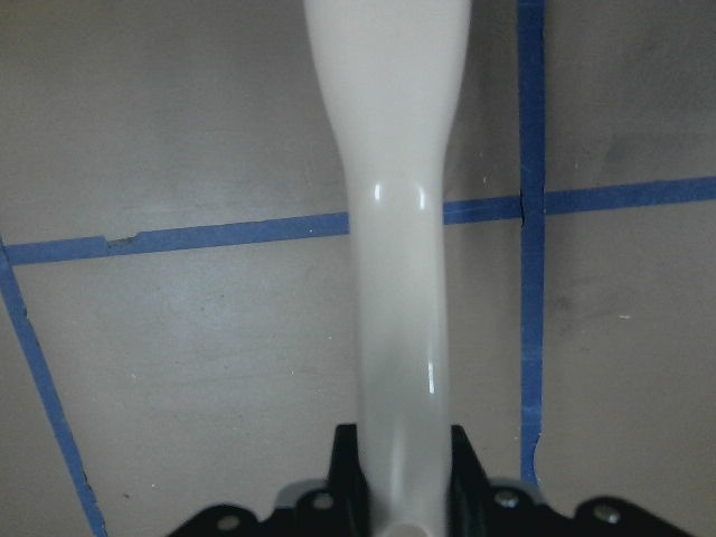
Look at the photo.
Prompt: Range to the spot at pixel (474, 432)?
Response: about 262 millimetres

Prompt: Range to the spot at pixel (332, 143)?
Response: about 215 millimetres

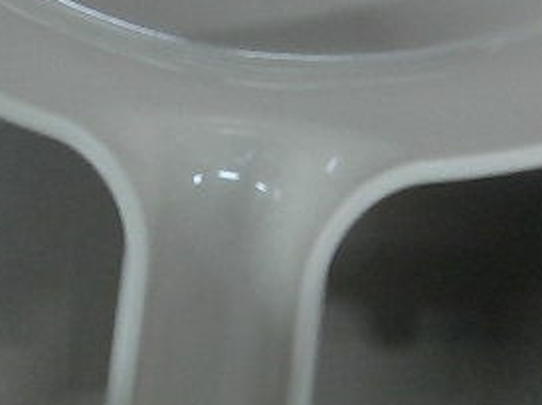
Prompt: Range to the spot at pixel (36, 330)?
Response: about 206 millimetres

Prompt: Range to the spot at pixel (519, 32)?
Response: about 194 millimetres

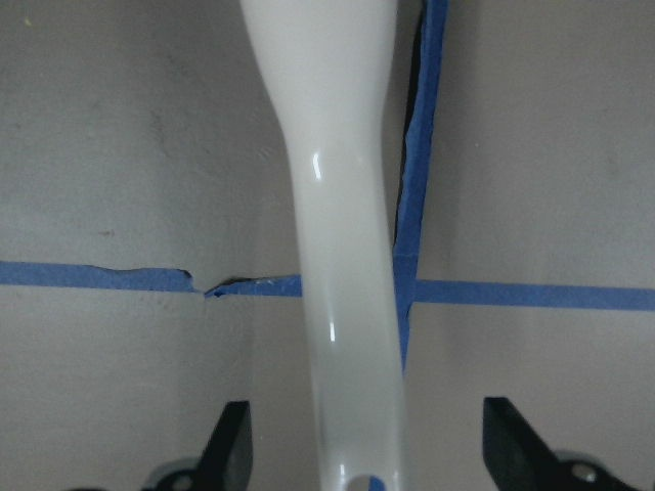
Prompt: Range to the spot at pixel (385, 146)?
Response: about 171 millimetres

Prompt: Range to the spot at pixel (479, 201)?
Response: about 178 millimetres

